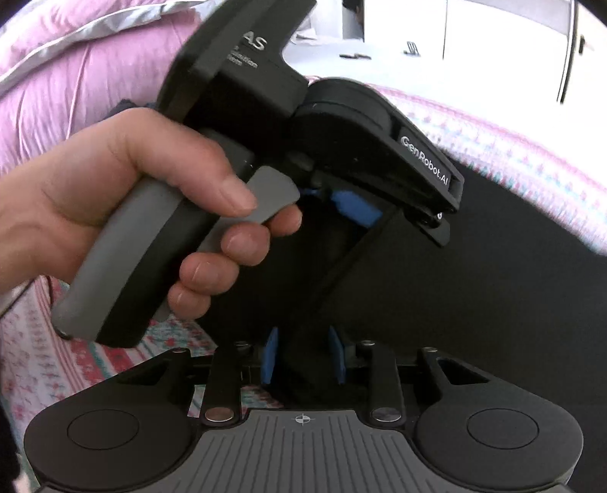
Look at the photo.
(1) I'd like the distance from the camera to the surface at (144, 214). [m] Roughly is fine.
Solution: 0.09 m
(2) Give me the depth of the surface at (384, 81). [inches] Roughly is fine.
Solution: 23 in
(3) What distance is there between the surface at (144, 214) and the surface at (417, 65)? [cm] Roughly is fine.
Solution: 104 cm
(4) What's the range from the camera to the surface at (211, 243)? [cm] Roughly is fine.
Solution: 11 cm
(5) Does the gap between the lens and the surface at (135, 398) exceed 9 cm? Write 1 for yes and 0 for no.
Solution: 0
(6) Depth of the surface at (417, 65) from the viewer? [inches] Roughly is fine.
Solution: 31 in
